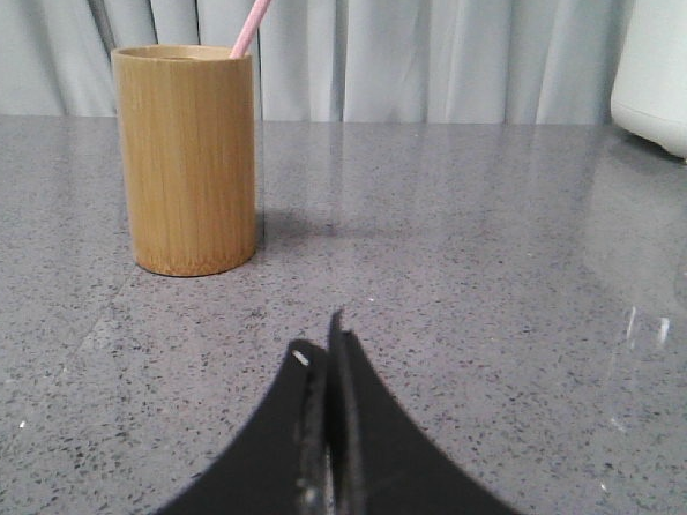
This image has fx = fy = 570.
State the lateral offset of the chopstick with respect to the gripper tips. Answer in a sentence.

Measured left/right from the fingertips, the chopstick sits 0.034 meters to the left.

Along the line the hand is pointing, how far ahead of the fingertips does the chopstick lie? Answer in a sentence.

Only counting the approach direction, the chopstick is forward of the fingertip plane by 0.245 meters.

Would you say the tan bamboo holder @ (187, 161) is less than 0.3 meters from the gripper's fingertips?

yes

